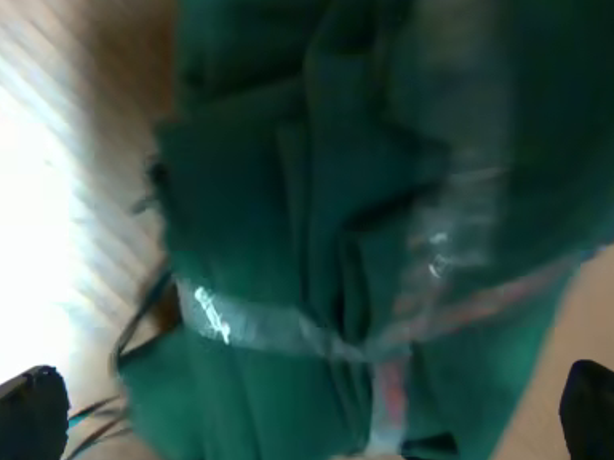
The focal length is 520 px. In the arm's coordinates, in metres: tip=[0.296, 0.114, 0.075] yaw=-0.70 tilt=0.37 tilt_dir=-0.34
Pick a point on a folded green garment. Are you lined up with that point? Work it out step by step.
Folded green garment: pixel (427, 190)
Going straight down, the gripper lands at: (252, 305)
Error right in the picture ≈ 0.030 m
Error up in the picture ≈ 0.033 m
Picture right, in the arm's axes = (cos(yaw), sin(yaw)) = (cos(-0.70), sin(-0.70)) = (0.765, -0.644)
Picture up, in the arm's axes = (-sin(yaw), cos(yaw)) = (0.644, 0.765)
Move = error right · picture right + error up · picture up = 0.030 · (0.765, -0.644) + 0.033 · (0.644, 0.765) = (0.044, 0.006) m
Goal = tip + move = (0.296, 0.114) + (0.044, 0.006) = (0.340, 0.120) m
Length of the move = √(0.044² + 0.006²) = 0.044 m
Lined up (within 0.02 m)? 0.044 ≥ 0.02, so no
